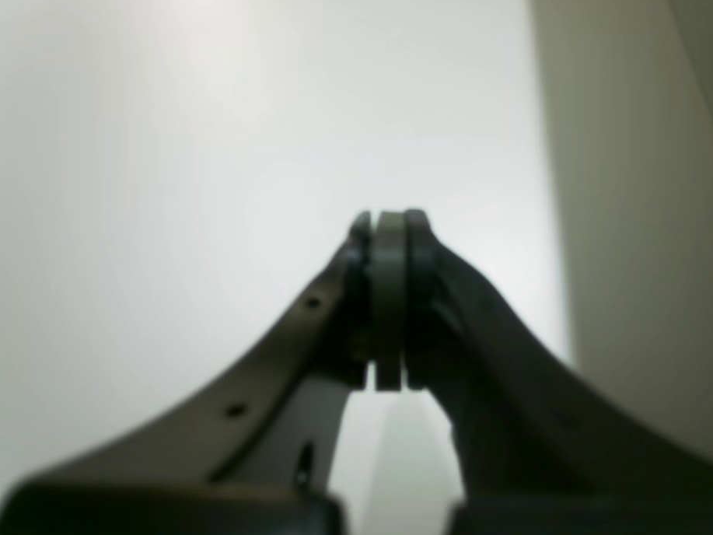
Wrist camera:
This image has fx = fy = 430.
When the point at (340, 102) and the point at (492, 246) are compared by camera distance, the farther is the point at (340, 102).
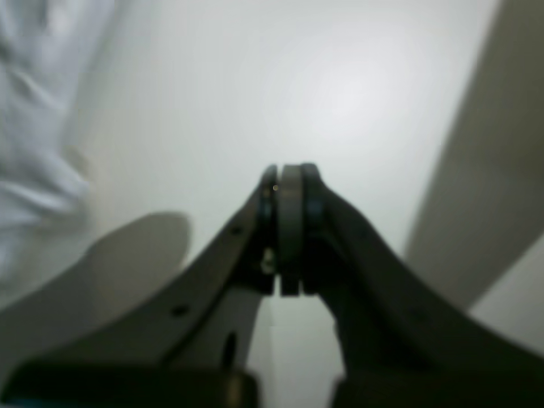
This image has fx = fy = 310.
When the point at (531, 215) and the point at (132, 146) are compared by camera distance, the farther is the point at (531, 215).
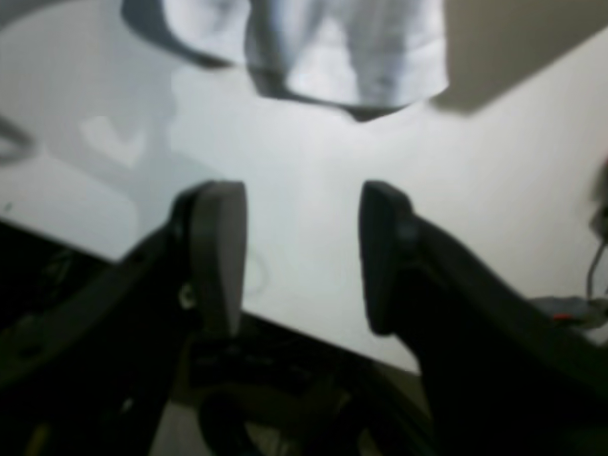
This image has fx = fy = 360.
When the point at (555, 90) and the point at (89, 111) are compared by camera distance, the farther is the point at (555, 90).
